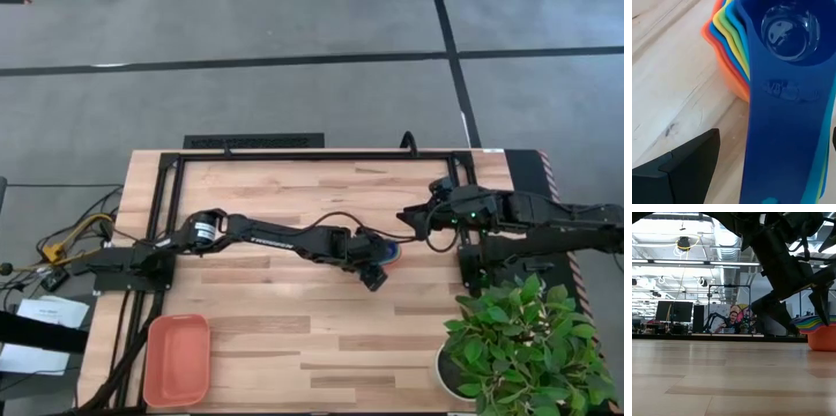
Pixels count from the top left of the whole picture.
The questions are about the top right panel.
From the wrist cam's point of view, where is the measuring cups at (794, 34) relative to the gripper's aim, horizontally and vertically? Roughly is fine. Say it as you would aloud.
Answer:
right: one centimetre, up: six centimetres
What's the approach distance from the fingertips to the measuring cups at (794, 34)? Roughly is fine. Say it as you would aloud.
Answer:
one centimetre
